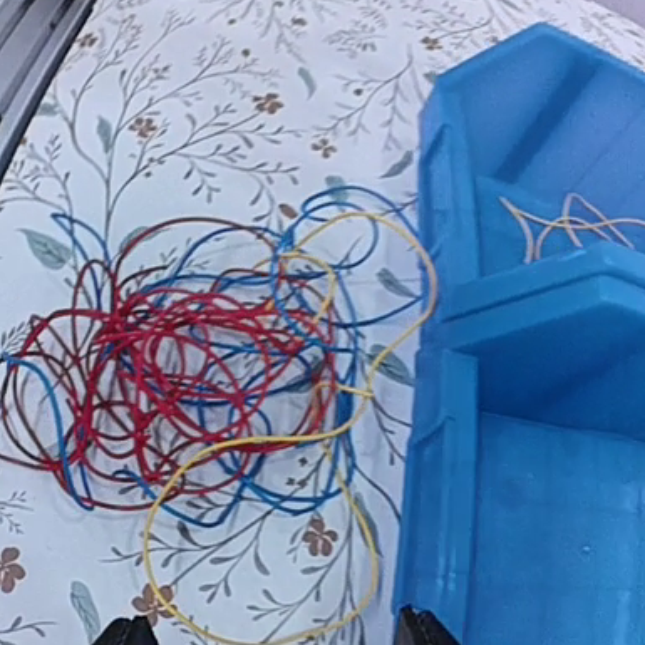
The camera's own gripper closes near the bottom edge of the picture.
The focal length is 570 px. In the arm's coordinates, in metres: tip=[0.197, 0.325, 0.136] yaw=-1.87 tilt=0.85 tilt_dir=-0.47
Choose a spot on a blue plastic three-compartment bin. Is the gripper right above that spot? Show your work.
Blue plastic three-compartment bin: pixel (602, 500)
Going straight down, the gripper lands at: (208, 606)
Gap right in the picture ~ 0.203 m
Gap up in the picture ~ 0.035 m
Picture right, in the arm's axes = (cos(yaw), sin(yaw)) = (cos(-1.87), sin(-1.87)) = (-0.295, -0.956)
Picture up, in the arm's axes = (-sin(yaw), cos(yaw)) = (0.956, -0.295)
Move = gap right * picture right + gap up * picture up = 0.203 * (-0.295, -0.956) + 0.035 * (0.956, -0.295) = (-0.026, -0.204) m
Goal = tip + move = (0.197, 0.325) + (-0.026, -0.204) = (0.171, 0.121) m
Length of the move = sqrt((-0.026)**2 + (-0.204)**2) = 0.206 m
Lined up (within 0.02 m)? 0.206 >= 0.02, so no
